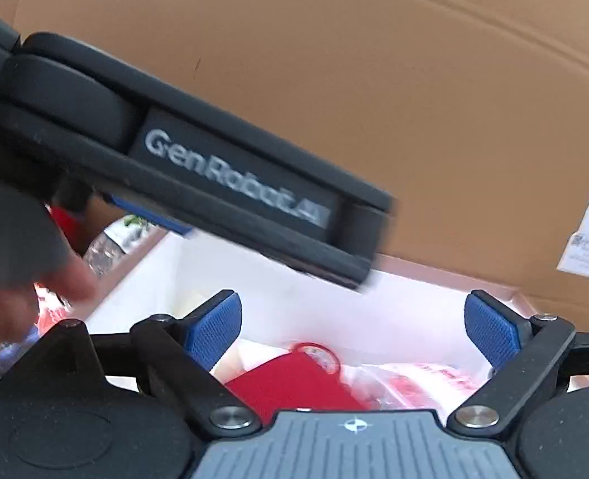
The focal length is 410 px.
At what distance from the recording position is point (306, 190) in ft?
0.255

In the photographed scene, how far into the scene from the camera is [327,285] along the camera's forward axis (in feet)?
1.156

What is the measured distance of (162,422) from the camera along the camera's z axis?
59 mm

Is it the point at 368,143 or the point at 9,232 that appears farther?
the point at 368,143

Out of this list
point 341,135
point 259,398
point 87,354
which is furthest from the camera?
point 341,135

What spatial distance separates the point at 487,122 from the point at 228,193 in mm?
287

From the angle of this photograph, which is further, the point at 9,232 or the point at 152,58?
the point at 152,58

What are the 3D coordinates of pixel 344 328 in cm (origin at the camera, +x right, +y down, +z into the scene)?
(4.3, 8.0, 36.8)

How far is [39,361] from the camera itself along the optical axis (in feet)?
0.242

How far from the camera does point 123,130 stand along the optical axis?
0.067 metres

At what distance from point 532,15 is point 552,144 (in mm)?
110

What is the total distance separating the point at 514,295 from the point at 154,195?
355 millimetres

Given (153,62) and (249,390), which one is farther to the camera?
(153,62)

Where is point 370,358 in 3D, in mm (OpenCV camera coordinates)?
(68, 112, 376)

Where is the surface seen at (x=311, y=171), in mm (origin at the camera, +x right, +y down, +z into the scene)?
(3, -12, 76)

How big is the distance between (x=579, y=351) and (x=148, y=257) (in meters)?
0.228

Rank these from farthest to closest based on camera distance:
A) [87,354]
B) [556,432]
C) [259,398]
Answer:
[259,398]
[87,354]
[556,432]

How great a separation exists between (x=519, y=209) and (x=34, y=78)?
353 millimetres

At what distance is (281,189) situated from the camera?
76 mm

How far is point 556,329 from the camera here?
0.083 metres

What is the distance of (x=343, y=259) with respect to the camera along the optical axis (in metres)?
0.080

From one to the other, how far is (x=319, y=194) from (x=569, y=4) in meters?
0.332

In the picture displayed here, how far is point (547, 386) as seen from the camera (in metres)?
0.067
